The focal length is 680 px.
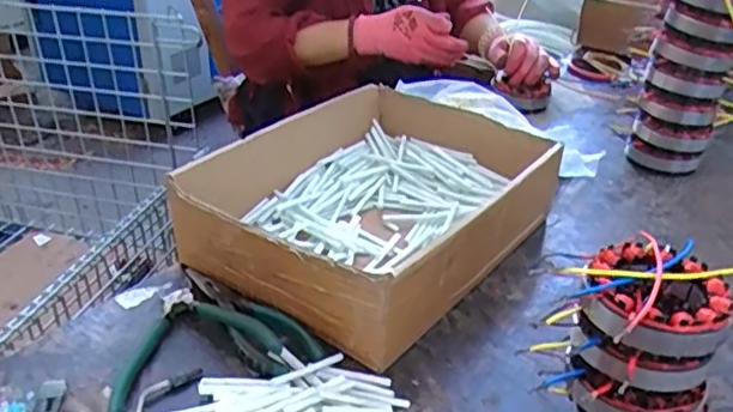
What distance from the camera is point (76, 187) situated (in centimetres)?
138.4

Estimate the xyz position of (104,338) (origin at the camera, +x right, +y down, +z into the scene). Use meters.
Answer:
(-0.208, 0.105, 0.537)

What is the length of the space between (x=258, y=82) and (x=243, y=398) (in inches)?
29.63

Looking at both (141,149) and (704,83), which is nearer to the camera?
(704,83)

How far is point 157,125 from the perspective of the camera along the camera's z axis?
125.9cm

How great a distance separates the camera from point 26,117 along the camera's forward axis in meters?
1.453

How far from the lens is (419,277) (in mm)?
494

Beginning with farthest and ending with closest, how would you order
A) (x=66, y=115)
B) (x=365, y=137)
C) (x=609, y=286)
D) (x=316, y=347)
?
(x=66, y=115) → (x=365, y=137) → (x=316, y=347) → (x=609, y=286)

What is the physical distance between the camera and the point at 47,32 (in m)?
1.187

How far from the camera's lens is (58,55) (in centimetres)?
123.5

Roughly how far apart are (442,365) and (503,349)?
5.3 cm

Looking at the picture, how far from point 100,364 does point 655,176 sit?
645mm

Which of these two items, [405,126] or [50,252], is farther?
[50,252]

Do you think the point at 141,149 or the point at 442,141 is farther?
the point at 141,149

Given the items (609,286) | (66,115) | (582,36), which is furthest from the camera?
(66,115)

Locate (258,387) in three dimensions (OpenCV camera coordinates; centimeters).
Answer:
(-7.7, 12.9, 48.0)

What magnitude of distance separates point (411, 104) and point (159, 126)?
666mm

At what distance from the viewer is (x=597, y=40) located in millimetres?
1175

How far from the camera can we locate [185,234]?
59.5cm

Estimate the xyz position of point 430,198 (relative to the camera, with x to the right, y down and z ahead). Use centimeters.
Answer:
(6.7, -0.8, 71.0)

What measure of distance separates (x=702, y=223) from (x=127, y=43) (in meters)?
0.960

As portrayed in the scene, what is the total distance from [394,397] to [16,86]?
1.190 metres

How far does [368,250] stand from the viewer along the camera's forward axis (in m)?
0.637
